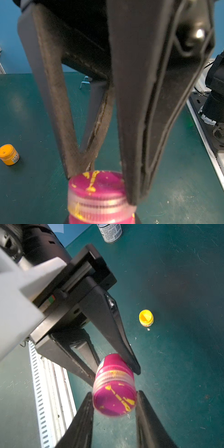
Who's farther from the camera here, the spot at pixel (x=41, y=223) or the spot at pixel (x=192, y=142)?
The more distant is the spot at pixel (x=192, y=142).

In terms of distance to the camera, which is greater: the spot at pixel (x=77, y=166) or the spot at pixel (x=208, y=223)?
I think the spot at pixel (x=208, y=223).

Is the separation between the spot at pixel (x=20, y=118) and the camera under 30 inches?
yes

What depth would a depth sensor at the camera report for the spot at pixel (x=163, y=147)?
About 3.1 inches.

